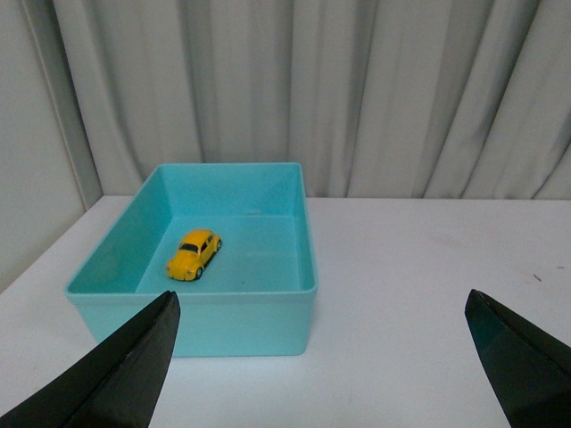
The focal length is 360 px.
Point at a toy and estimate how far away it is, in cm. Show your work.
Position in the image: (201, 244)
Endpoints: (176, 279), (210, 230)
Span in pixels = √((210 - 176)² + (279 - 230)²) = 60 px
Actual span ≈ 8.2 cm
Distance = focal length · actual span / span in pixels = 360 · 8.2 / 60 = 49.2 cm
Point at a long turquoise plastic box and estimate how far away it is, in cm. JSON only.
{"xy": [260, 226], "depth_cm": 60.9}
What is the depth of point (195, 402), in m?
0.340
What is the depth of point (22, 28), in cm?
49.4
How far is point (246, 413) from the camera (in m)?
0.332
